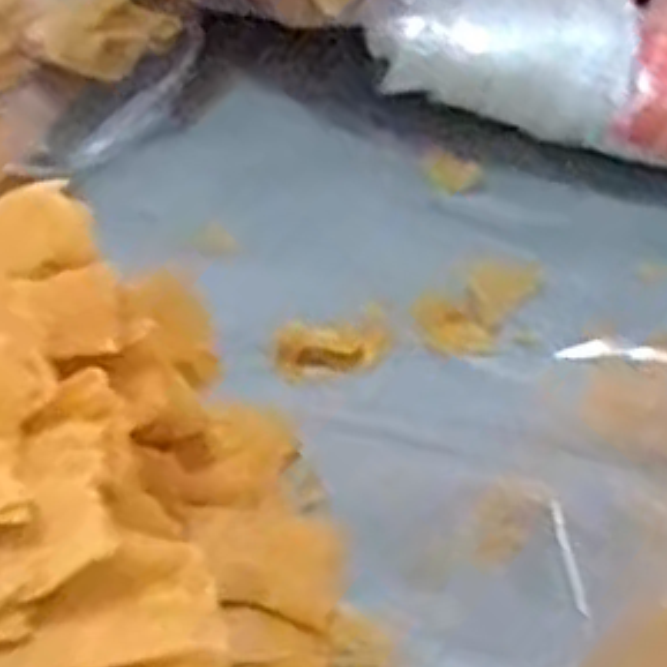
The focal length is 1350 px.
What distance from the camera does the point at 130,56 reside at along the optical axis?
101.6 cm

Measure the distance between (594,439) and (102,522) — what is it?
0.477 metres

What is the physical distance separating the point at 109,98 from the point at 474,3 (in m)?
0.285

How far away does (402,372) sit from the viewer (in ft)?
3.122

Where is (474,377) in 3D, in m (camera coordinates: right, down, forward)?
(0.098, 0.030, 0.942)

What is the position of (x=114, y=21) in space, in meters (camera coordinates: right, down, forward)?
(-0.165, -0.235, 1.012)

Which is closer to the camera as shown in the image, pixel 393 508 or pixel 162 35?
pixel 393 508

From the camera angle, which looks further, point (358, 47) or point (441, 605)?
point (358, 47)

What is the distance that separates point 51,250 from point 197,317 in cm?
20.5

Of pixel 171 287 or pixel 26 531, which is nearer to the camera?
pixel 26 531

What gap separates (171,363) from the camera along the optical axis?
2.478 feet

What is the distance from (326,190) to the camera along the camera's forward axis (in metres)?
1.047

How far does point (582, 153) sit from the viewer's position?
1041 mm

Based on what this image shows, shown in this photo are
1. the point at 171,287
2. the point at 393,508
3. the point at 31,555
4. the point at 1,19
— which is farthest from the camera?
the point at 1,19

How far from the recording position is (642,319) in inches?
39.88

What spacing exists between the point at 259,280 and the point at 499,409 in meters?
0.229

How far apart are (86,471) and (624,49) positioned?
2.075 ft

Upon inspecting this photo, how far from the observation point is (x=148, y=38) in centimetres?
101.9

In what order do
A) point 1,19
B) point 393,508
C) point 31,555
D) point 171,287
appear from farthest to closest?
1. point 1,19
2. point 393,508
3. point 171,287
4. point 31,555

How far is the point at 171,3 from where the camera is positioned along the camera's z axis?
1017 mm

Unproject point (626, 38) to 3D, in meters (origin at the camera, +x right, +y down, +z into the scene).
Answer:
(0.223, -0.225, 1.012)

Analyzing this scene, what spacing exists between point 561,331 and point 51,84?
1.392 feet

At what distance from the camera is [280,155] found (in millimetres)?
1045
